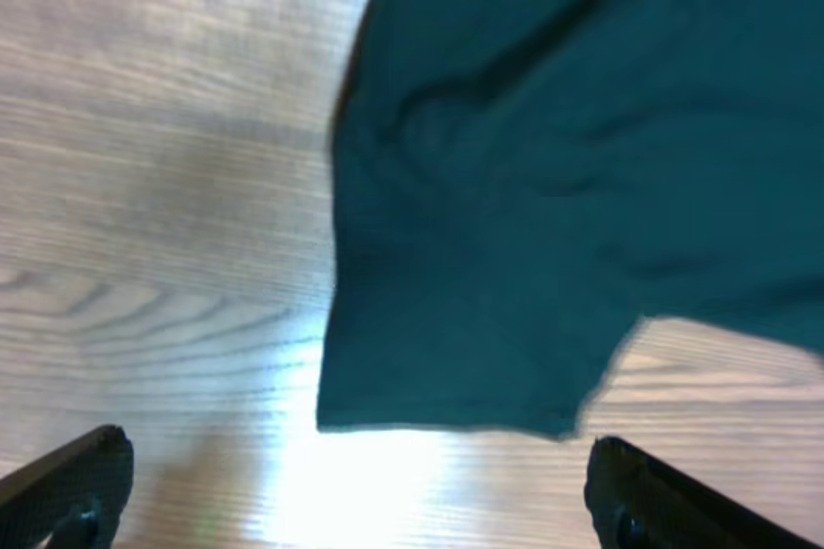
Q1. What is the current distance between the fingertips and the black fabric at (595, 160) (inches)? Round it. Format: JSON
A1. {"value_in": 8}

